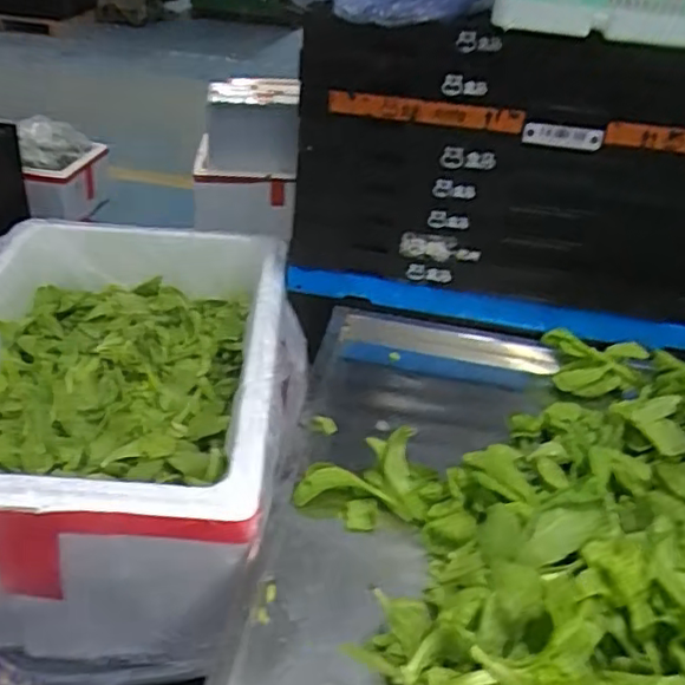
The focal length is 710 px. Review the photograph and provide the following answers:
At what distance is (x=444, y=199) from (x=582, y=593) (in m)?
0.500

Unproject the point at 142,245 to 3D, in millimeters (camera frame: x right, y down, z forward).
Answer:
(-307, -149, 1070)

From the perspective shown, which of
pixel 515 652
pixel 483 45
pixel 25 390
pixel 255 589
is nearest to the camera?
pixel 515 652

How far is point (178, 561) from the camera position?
2.092 ft

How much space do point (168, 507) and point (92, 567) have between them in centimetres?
10.8

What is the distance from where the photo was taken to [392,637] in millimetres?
566

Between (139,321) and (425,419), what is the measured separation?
1.383ft

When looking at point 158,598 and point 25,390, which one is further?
point 25,390

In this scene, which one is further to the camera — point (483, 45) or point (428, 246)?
point (428, 246)

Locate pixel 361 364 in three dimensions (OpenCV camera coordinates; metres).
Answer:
(0.025, 0.029, 0.959)

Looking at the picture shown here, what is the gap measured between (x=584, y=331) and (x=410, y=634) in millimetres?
475

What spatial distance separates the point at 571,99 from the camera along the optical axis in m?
0.760

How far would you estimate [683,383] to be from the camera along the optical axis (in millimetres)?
768

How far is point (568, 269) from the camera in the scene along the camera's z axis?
2.816 feet

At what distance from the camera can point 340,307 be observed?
3.077ft

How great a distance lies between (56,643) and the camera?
698 millimetres

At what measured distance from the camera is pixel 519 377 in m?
0.941

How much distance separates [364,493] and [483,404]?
0.327 meters

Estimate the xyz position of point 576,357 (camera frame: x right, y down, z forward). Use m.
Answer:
(0.286, 0.017, 0.904)

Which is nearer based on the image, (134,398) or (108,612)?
(108,612)

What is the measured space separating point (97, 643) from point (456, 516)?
0.373m

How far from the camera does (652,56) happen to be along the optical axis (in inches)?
28.29

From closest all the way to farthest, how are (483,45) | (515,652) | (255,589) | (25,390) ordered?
1. (515,652)
2. (255,589)
3. (483,45)
4. (25,390)
